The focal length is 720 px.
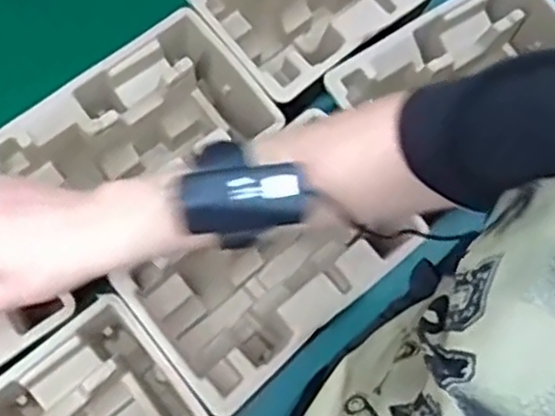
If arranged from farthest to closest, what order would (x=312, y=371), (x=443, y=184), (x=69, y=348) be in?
(x=312, y=371) → (x=69, y=348) → (x=443, y=184)

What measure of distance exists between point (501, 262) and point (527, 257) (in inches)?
0.60

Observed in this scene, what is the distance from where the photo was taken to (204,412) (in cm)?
54.6

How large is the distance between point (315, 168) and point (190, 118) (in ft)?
0.856

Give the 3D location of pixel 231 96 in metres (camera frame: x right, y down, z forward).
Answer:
(-0.043, -0.104, 0.662)

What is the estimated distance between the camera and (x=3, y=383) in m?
0.534

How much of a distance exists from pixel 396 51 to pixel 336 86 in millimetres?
66

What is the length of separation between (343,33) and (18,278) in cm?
37.3

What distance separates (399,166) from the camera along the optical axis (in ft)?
1.354

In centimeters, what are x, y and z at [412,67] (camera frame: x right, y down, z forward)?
(11.8, -12.4, 63.1)

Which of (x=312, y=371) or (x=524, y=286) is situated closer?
(x=524, y=286)

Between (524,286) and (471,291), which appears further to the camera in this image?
(471,291)

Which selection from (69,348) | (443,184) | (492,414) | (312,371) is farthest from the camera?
(312,371)

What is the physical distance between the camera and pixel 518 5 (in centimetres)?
67.3

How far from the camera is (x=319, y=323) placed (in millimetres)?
572

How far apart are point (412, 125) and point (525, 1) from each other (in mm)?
335

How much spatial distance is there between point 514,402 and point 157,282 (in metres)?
0.371

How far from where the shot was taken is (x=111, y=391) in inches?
23.42

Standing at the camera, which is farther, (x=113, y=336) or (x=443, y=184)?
(x=113, y=336)

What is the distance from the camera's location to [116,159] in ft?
2.156

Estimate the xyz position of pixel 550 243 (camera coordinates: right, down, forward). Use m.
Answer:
(0.102, 0.013, 0.278)

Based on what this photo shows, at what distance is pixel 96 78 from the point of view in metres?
0.618

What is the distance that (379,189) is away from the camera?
0.428 m
